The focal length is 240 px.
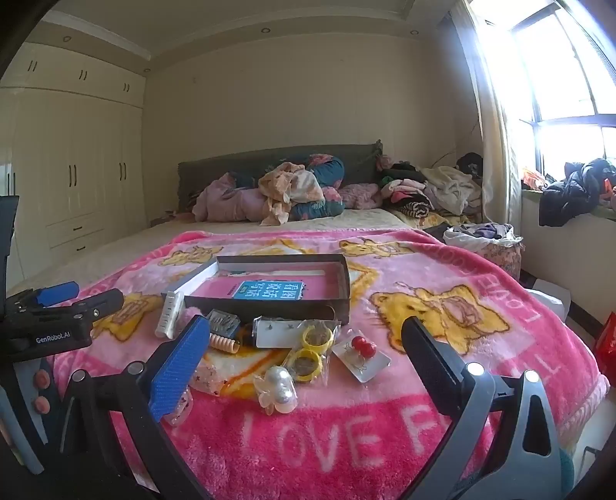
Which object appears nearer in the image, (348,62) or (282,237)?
(282,237)

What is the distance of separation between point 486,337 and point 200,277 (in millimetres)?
524

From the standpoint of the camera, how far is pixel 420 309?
1.040ft

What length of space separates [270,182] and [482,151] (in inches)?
71.62

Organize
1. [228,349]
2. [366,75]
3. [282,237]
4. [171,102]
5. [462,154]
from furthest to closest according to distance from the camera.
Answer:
1. [171,102]
2. [366,75]
3. [462,154]
4. [282,237]
5. [228,349]

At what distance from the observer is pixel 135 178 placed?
2.353 meters

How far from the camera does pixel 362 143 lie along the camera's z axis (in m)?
2.244

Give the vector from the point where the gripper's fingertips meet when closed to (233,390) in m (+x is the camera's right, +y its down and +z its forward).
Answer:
(-0.075, 0.106, 0.075)

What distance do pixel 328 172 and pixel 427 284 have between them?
1.278 meters

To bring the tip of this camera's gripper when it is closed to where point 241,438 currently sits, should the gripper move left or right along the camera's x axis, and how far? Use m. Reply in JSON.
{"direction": "left", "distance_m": 0.057}

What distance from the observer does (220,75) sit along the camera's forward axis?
2.113m

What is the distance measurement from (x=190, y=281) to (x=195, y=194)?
6.617 feet

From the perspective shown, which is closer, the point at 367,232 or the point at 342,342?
the point at 342,342

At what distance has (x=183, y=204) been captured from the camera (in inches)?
90.61

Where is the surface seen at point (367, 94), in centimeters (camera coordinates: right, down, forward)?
(66.8, -173.0, 209.3)

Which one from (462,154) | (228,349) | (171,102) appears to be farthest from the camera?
(171,102)

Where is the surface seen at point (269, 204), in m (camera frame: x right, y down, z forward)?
(-0.221, -0.291, 1.385)

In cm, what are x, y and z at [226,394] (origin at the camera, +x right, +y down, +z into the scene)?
(-8.0, 14.4, 19.9)

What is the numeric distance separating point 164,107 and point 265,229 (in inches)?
103.59

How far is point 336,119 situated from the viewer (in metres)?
2.209

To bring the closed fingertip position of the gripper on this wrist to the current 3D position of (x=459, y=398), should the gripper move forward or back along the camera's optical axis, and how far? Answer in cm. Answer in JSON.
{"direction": "back", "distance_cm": 7.5}

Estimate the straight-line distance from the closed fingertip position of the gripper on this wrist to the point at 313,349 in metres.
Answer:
0.129

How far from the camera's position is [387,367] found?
0.725 feet

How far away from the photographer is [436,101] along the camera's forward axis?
2.002m

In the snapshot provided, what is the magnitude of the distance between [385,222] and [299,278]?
0.827 meters

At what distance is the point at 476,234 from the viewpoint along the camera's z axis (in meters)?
1.191

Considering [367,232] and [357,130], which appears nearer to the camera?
[367,232]
